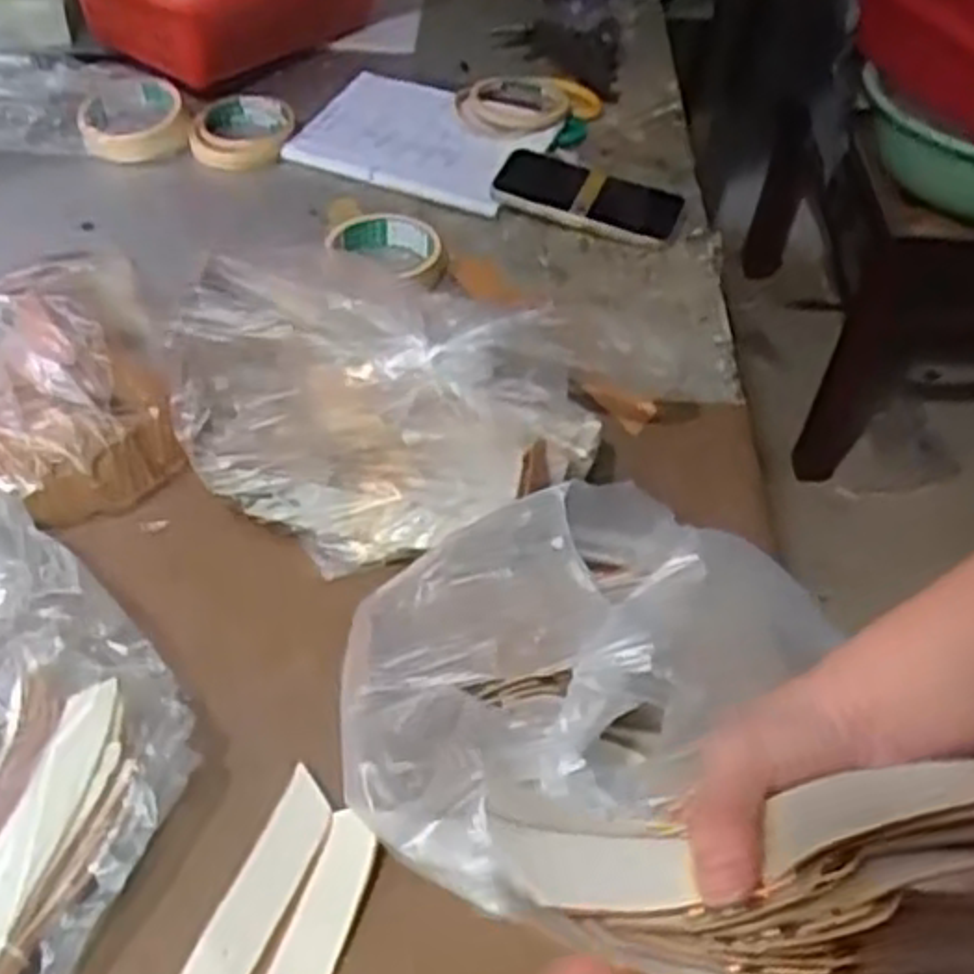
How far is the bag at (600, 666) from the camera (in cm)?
57.3
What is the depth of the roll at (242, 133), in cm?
104.1
